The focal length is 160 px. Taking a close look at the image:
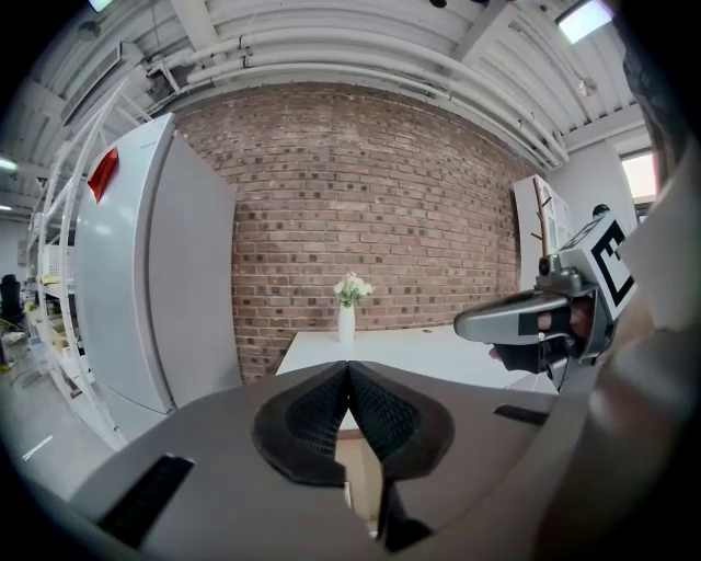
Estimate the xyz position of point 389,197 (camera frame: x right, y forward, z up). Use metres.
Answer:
(0.246, 0.913, 0.492)

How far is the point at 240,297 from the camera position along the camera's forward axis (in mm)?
833

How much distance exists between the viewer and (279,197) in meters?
0.83

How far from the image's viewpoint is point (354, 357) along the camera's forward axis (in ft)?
2.05

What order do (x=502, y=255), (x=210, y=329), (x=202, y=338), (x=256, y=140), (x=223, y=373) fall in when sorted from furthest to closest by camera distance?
(x=502, y=255) > (x=256, y=140) > (x=223, y=373) > (x=210, y=329) > (x=202, y=338)

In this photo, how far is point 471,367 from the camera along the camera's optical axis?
19.26 inches

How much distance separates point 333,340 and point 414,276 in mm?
596

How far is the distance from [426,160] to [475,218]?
55.6 cm

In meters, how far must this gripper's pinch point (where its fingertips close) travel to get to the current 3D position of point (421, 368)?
0.56

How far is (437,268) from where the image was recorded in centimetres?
97.9

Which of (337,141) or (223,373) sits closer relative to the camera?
(223,373)

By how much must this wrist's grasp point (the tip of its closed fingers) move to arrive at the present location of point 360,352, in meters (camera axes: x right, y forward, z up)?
(0.046, 0.564, -0.256)

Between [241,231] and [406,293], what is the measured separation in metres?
1.02

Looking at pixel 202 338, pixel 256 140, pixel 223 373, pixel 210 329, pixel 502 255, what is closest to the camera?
pixel 202 338

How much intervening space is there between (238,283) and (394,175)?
112.6 centimetres

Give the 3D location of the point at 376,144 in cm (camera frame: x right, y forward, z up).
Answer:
(18.1, 88.4, 87.9)

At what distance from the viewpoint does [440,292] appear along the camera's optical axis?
0.99m

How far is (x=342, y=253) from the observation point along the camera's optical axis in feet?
2.93

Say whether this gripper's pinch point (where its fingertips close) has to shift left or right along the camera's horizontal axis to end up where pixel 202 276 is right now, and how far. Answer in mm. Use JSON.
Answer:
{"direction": "left", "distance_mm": 574}

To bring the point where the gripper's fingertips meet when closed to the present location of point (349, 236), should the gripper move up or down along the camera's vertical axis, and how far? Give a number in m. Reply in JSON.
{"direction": "up", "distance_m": 0.296}

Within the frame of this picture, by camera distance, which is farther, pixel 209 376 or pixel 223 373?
pixel 223 373

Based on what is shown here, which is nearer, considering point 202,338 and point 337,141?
point 202,338

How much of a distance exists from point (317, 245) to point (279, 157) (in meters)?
0.60

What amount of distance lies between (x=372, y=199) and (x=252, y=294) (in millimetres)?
868

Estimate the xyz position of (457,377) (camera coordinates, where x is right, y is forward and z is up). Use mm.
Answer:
(363, 445, -325)

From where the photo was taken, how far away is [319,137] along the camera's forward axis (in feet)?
2.74

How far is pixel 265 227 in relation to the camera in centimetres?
83.1
